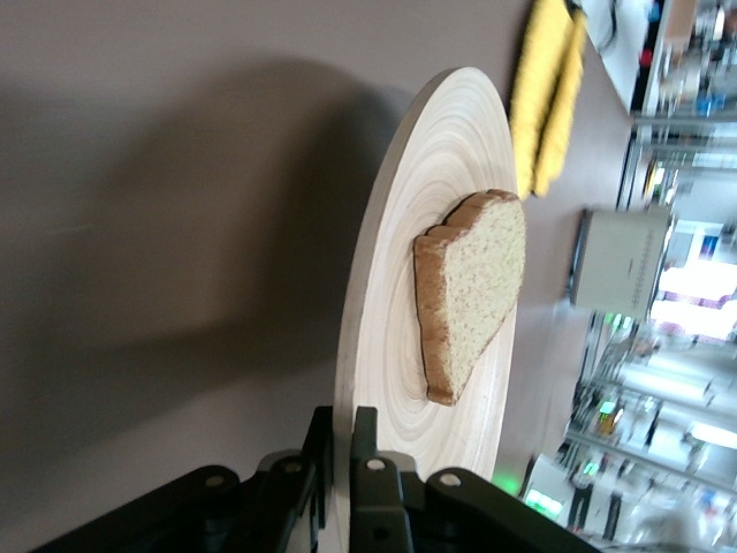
Q1. Between the spot at pixel <536, 232> and the spot at pixel <443, 269>, which is further from where the shot was taken?
A1. The spot at pixel <536, 232>

Q2. Depth check: is the spot at pixel <469, 255> in front of the spot at pixel <177, 51> from the camera's point of view?
A2. No

Q3. What's the depth to the spot at pixel <532, 322> (centimeters)?
A3. 80.4 centimeters

Q4. Give the depth of the spot at pixel <318, 360> relative to the camera. [centimeters]
A4. 28.4 centimeters

